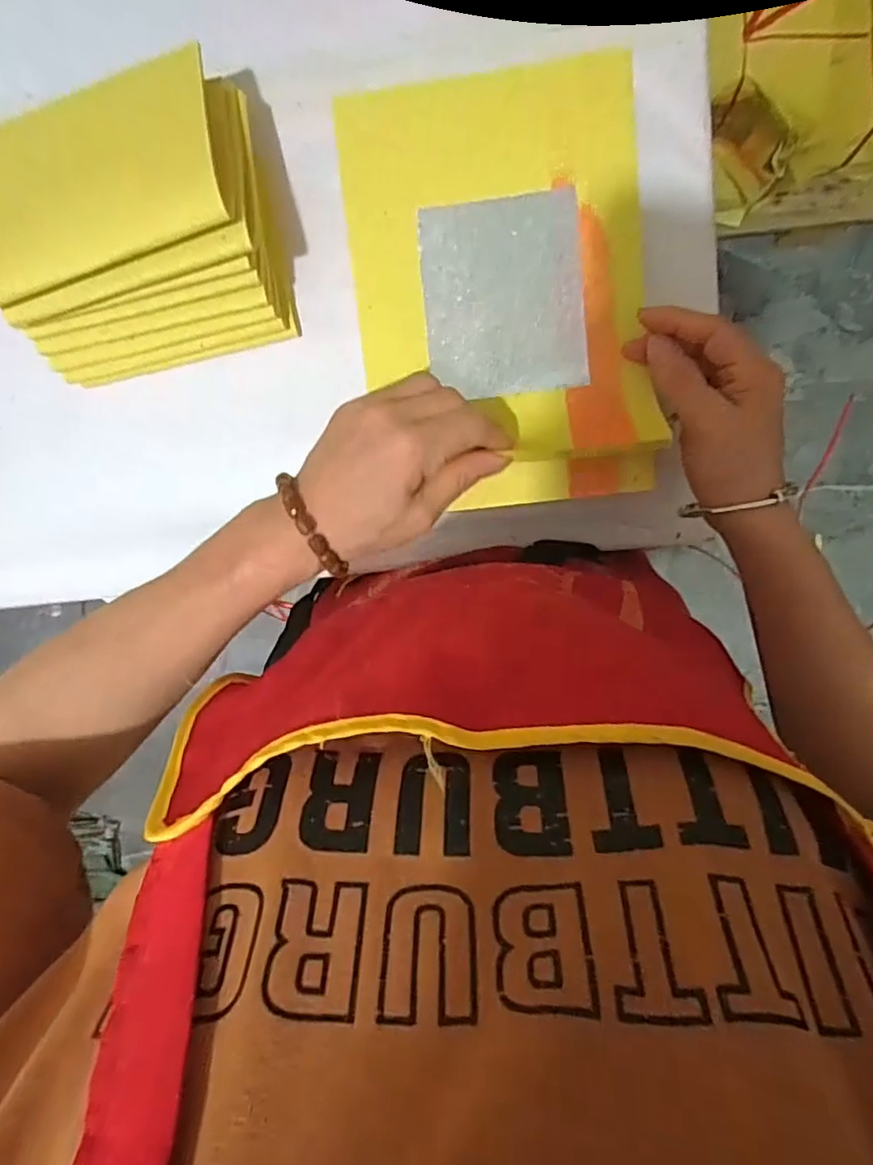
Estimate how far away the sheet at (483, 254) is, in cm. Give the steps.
Opposite edges: (480, 73), (530, 505)
Actual size ≈ 23.9 cm
Apparent size = √((530 − 480)² + (505 − 73)²) = 435 px
Focal length ≈ 620 px
Depth = focal length × actual size ÷ apparent size = 620 × 23.9 ÷ 435 = 34.1 cm
